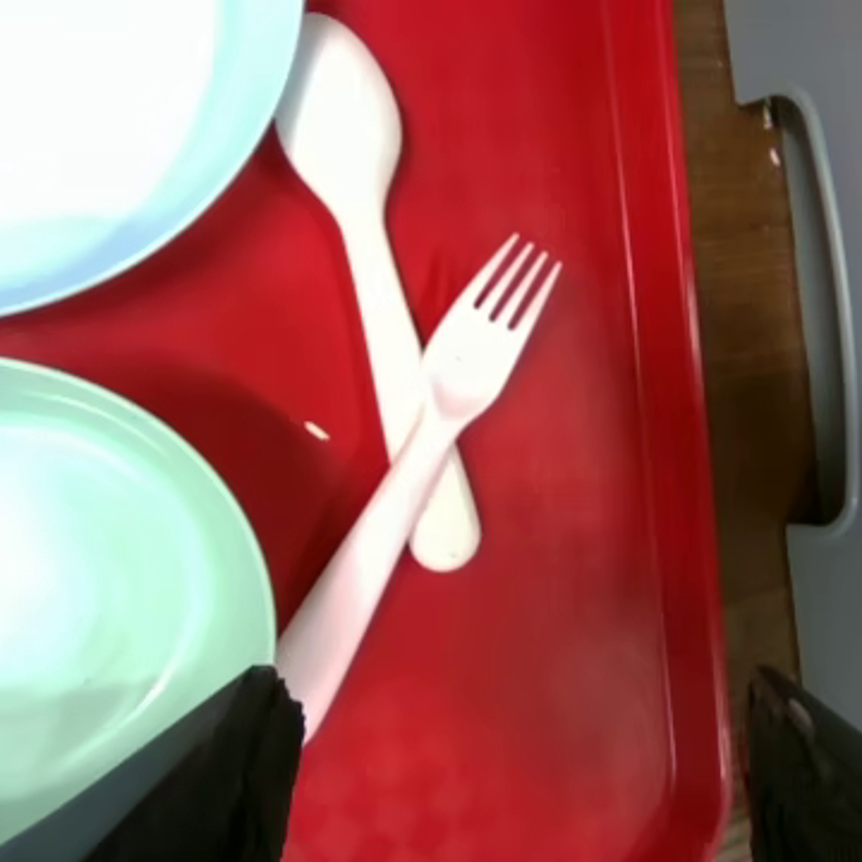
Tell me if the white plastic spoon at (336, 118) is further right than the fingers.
no
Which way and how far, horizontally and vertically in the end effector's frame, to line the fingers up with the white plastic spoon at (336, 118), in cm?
4.9 centimetres left; 5.7 centimetres up
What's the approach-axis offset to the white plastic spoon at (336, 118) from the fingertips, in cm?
15.0 centimetres
